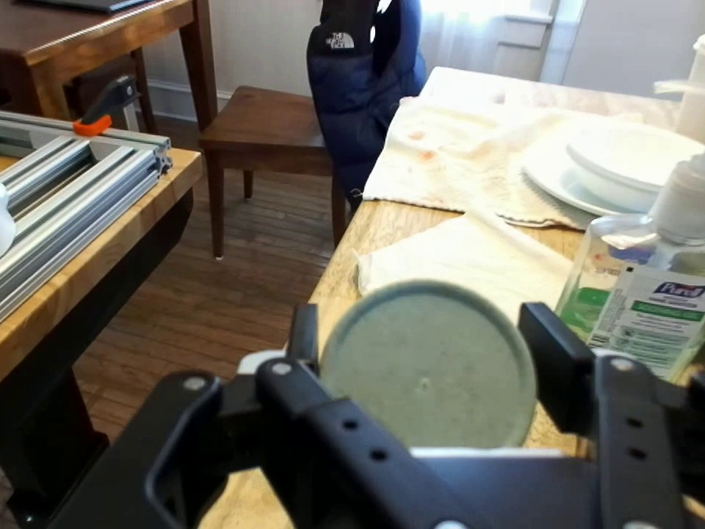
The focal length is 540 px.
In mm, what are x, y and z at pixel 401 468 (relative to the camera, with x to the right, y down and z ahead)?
(7, 31, 83)

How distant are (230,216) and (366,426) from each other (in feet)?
6.867

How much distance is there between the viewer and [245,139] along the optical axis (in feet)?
5.151

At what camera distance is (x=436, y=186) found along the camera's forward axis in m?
0.506

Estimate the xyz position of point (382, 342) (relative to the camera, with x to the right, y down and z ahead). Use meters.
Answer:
(0.007, 0.020, 0.138)

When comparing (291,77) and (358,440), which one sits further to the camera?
(291,77)

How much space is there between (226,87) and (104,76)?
1090 mm

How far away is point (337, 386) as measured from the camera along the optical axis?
135 mm

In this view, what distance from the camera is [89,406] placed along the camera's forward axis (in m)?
1.366

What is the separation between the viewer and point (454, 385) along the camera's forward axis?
0.134m

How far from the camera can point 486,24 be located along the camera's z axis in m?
2.087

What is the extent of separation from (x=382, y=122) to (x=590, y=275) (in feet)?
3.805

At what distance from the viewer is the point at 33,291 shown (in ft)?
1.326

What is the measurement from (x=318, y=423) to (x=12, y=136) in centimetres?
61.2

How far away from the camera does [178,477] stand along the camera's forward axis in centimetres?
9.1

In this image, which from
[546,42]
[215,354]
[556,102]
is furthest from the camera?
[546,42]

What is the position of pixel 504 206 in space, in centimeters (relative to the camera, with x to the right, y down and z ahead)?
(13.4, -5.2, 48.8)

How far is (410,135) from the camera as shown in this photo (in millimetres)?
588

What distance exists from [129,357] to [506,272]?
1.355 meters

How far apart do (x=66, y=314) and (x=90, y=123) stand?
239 mm

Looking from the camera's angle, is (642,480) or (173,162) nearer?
(642,480)

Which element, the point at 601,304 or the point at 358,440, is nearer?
the point at 358,440

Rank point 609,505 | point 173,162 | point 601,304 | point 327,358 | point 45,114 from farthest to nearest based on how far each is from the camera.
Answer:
point 45,114
point 173,162
point 601,304
point 327,358
point 609,505
